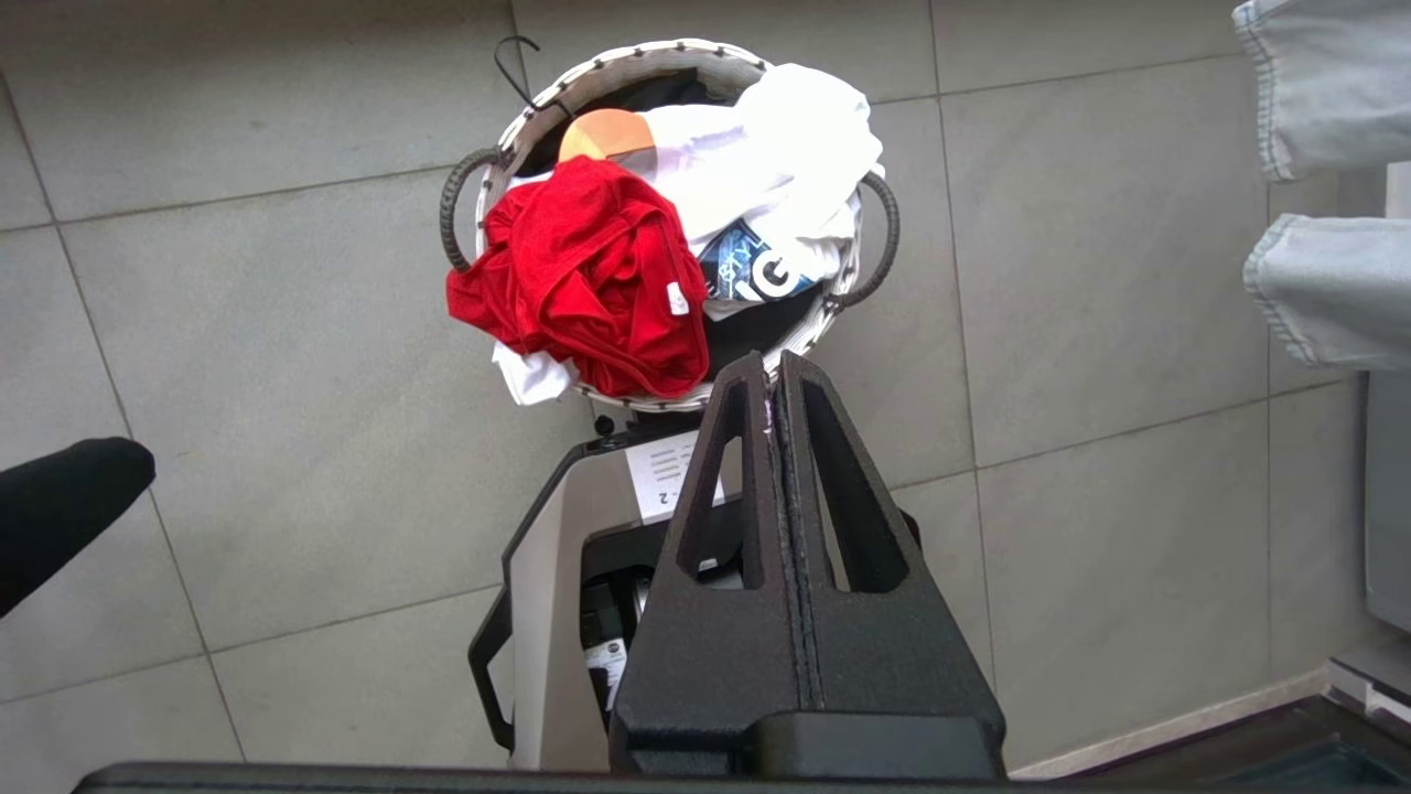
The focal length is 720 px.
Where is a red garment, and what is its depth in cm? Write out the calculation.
Pixel: (560, 290)
Endpoints: (488, 214), (703, 333)
Apparent size = sqrt((703 - 488)^2 + (333 - 214)^2) = 246 px
Actual size ≈ 22.8 cm
Depth = focal length * actual size / apparent size = 720 * 22.8 / 246 = 66.7 cm
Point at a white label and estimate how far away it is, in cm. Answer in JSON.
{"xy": [658, 459], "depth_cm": 86.1}
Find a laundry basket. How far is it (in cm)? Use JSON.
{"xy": [728, 67], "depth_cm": 70.5}
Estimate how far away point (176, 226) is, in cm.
95.0
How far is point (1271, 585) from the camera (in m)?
1.466
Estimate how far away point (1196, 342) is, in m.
1.295
